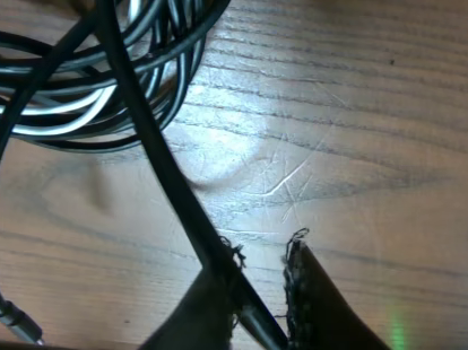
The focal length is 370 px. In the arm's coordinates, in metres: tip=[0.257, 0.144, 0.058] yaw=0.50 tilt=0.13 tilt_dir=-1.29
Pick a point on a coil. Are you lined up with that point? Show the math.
Coil: at (10, 113)
Where the gripper would land: (261, 137)
Error right in the image ≈ -0.087 m
Error up in the image ≈ 0.022 m
Image right, in the arm's axes = (cos(yaw), sin(yaw)) = (cos(0.50), sin(0.50)) = (0.878, 0.479)
Image up, in the arm's axes = (-sin(yaw), cos(yaw)) = (-0.479, 0.878)
Move = error right × image right + error up × image up = -0.087 × (0.878, 0.479) + 0.022 × (-0.479, 0.878) = (-0.087, -0.022) m
New position = tip + move = (0.257, 0.144) + (-0.087, -0.022) = (0.170, 0.122) m
Distance to move = √((-0.087)² + (-0.022)²) = 0.090 m
Lined up (within 0.02 m)? 0.090 ≥ 0.02, so no
